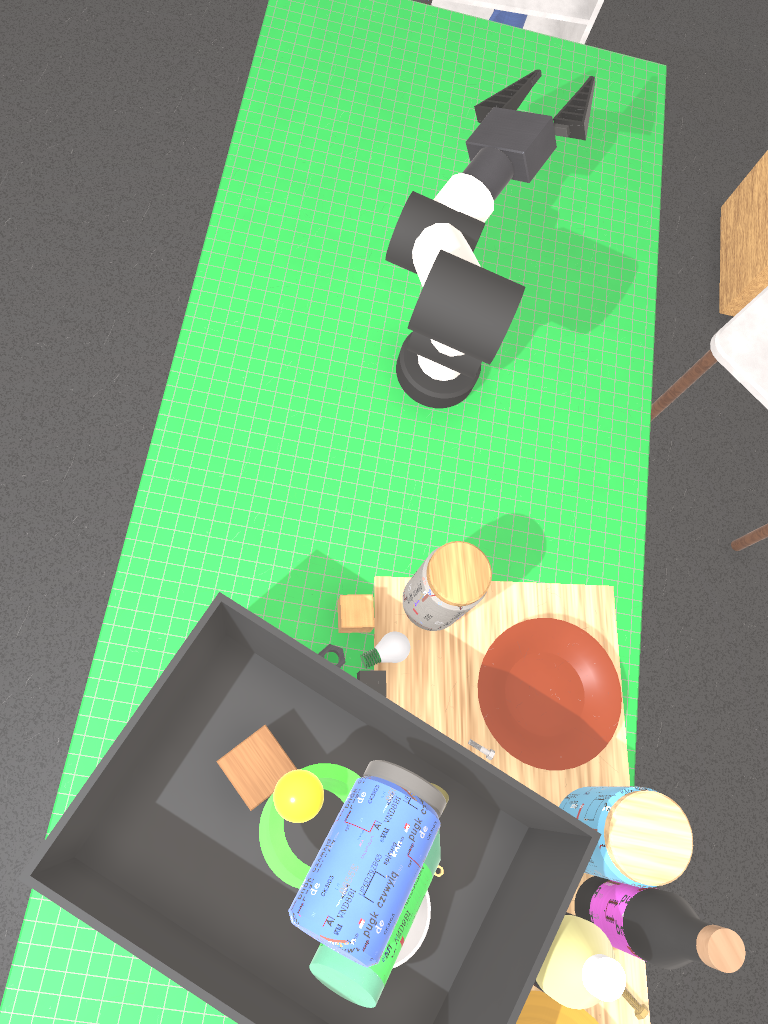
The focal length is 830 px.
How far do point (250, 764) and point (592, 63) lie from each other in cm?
106.8

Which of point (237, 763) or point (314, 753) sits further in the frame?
point (314, 753)

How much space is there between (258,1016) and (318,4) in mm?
1208

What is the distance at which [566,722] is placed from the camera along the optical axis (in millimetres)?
884

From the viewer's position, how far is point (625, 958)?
823 mm

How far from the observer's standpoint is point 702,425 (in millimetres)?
2138

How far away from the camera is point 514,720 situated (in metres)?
0.875

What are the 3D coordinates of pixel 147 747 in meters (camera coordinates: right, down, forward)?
(-0.229, 0.228, 0.800)

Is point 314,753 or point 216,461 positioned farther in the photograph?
point 216,461

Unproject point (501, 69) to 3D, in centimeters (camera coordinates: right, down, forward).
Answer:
(16.5, -62.3, 116.4)

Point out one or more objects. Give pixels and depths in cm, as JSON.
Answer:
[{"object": "plate", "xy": [549, 694], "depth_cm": 89.0}]

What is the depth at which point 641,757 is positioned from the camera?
72.53 inches

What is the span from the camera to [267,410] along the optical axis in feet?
3.110

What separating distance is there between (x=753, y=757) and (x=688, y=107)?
1872mm

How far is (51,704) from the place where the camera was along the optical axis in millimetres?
1690

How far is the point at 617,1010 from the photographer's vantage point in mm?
807

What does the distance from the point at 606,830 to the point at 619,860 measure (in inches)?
1.03
